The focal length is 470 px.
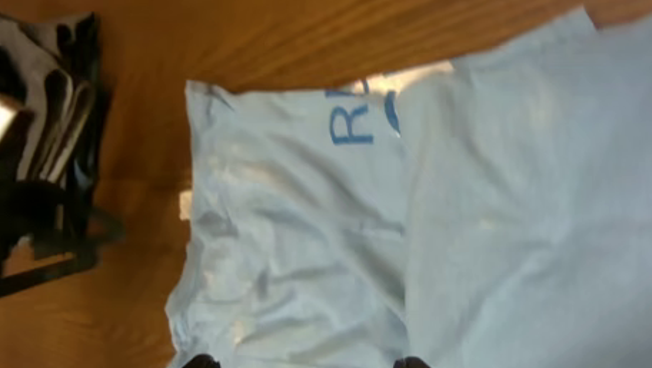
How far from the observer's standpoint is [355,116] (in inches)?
13.07

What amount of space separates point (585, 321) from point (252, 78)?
11.97 inches

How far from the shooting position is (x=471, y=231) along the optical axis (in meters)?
0.275

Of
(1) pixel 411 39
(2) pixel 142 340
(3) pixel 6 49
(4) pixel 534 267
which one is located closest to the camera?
(4) pixel 534 267

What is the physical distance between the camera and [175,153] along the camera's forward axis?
46.2 cm

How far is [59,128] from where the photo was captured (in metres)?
0.509

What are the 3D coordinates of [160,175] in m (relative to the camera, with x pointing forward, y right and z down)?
(0.472, -0.170, -0.009)

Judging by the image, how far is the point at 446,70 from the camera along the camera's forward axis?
29.9 centimetres

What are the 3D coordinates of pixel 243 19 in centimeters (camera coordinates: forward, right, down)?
(41.9, -7.4, -14.6)

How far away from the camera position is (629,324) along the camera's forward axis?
8.88 inches

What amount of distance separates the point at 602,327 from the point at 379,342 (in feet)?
0.424

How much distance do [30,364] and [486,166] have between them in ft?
2.206

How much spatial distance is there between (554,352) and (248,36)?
336mm

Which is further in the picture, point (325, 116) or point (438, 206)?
point (325, 116)

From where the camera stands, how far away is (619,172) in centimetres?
23.6

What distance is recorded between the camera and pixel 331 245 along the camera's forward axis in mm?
334

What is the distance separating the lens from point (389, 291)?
0.995 feet

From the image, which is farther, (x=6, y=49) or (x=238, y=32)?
(x=6, y=49)

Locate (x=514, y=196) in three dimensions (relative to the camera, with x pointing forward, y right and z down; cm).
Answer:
(26.4, 10.5, 0.8)

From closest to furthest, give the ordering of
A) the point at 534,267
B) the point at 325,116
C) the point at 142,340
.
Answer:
1. the point at 534,267
2. the point at 325,116
3. the point at 142,340

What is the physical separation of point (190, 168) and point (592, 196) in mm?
334

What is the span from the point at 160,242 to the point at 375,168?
0.255 m
